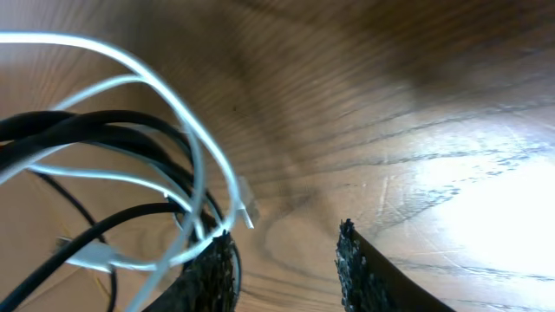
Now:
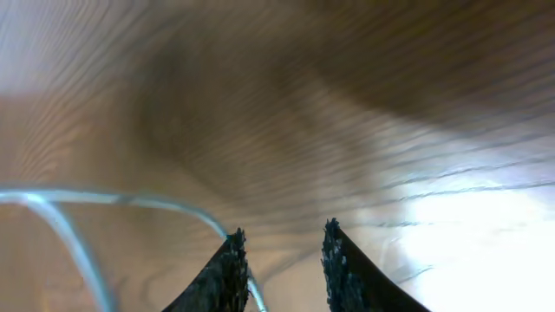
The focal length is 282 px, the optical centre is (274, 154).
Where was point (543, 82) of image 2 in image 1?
out of view
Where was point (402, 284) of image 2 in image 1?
[402, 223]
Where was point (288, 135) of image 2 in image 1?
[275, 72]
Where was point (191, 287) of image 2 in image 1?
on the gripper
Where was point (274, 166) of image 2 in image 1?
[264, 108]
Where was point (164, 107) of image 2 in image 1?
[149, 56]
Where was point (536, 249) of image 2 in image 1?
[550, 175]
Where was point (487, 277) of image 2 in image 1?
[493, 210]
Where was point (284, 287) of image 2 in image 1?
[285, 232]
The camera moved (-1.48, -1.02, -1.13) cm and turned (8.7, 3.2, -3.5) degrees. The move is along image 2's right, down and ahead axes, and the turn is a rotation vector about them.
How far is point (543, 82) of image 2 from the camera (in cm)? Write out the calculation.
Same point in image 1: out of view, so can't triangulate
Depth by eye ≈ 10.4 cm
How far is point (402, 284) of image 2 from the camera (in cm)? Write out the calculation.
Same point in image 1: (402, 223)
Lens distortion: small
Without the rotation = (402, 223) rotated by (-8.7, -3.2, 3.5) degrees = (384, 276)
Parallax in x = 384 - 402 = -18 px
Pixels from centre = 384 - 274 = 110 px
Depth = (focal length · move right - pixels from centre · move ahead) / parallax = (282 · (-1.48) - 110 · (-1.13)) / (-18) = (-417.36 - (-124.3)) / (-18) = -293.06 / (-18) = 16.3 cm
